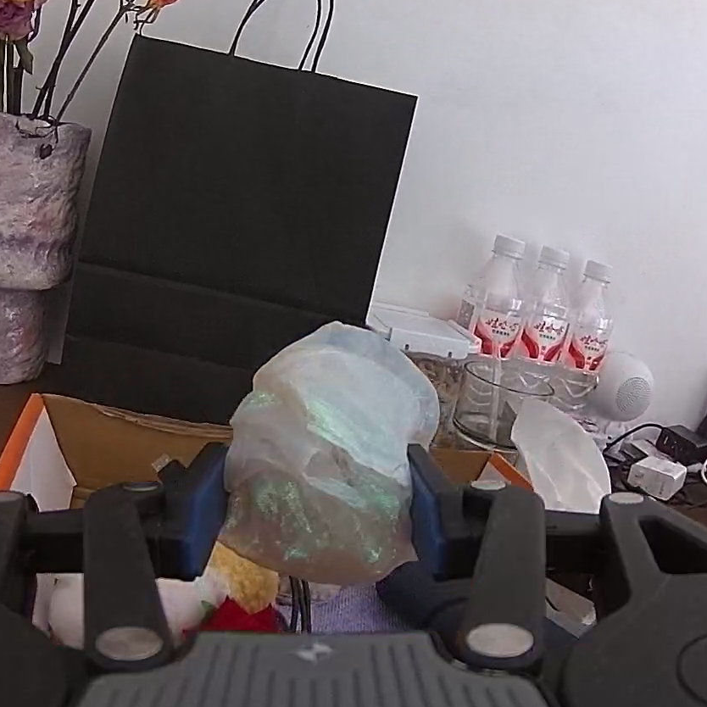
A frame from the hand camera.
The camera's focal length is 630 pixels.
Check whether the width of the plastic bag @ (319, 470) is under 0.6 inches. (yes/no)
No
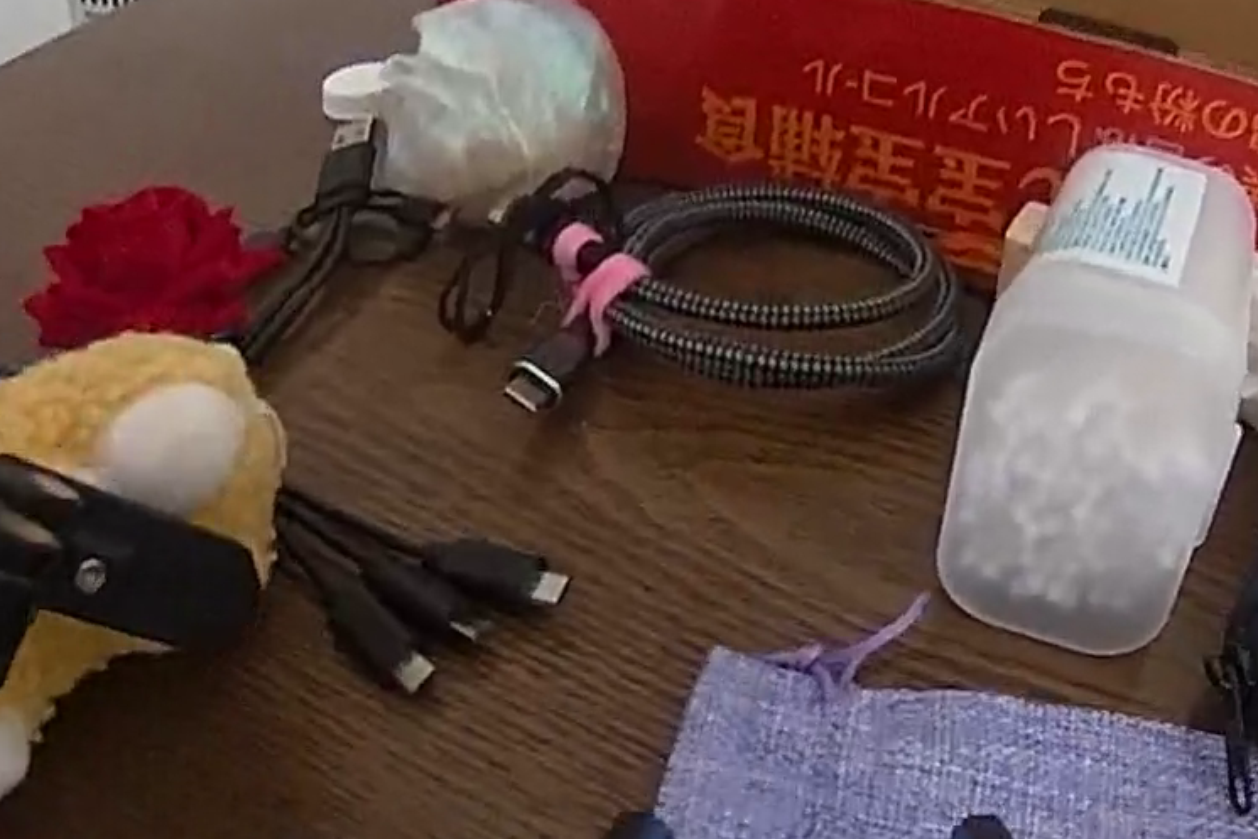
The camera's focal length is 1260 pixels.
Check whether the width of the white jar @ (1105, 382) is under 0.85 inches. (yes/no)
No
